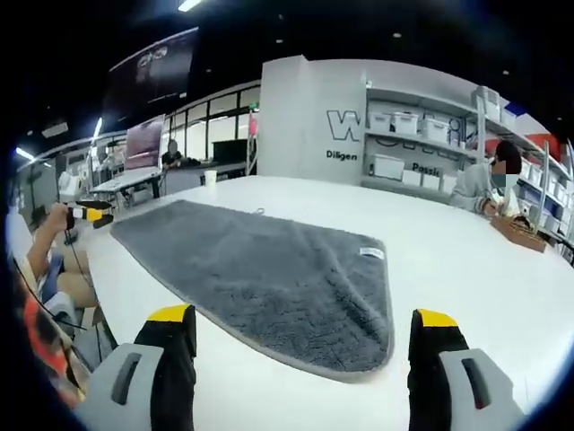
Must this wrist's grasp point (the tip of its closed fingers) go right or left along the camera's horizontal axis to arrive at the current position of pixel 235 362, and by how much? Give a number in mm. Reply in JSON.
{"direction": "left", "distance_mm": 72}

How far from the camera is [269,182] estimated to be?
1077 mm

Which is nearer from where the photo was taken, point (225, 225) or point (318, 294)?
point (318, 294)

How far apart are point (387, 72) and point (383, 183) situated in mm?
1762

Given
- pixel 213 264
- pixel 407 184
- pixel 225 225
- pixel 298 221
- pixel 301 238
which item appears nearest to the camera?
pixel 213 264

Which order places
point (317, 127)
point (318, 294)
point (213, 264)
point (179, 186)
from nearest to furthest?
point (318, 294), point (213, 264), point (179, 186), point (317, 127)

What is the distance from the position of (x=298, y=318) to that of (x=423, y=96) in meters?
2.43

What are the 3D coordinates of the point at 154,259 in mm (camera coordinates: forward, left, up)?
(285, 274, -68)

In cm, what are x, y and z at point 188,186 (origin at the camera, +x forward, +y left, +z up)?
(219.5, 143.9, 50.5)

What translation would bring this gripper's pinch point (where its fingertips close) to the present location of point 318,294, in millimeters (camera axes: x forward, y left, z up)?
(119, -18, -41)

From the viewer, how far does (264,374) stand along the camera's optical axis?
0.445 ft

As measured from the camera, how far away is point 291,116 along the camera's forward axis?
260.6 cm

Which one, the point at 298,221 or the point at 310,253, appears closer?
the point at 310,253

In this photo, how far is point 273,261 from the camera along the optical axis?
12.37 inches

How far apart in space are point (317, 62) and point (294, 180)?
2472mm

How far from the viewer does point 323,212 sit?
0.59 meters

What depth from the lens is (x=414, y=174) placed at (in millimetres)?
1924

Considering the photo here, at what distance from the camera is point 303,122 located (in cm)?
260.6

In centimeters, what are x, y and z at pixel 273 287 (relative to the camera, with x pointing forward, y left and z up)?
(26.0, 3.4, -9.1)

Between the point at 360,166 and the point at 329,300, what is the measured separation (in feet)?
8.69

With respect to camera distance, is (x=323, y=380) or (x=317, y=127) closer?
(x=323, y=380)

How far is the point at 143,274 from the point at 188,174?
233.1 cm

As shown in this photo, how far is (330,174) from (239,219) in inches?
97.81

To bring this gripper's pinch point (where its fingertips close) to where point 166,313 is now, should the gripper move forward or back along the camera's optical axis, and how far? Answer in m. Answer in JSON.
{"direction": "back", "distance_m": 0.050}

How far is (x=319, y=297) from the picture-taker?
0.796ft

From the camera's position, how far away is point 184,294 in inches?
8.81

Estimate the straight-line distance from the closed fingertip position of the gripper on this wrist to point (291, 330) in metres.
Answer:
0.09
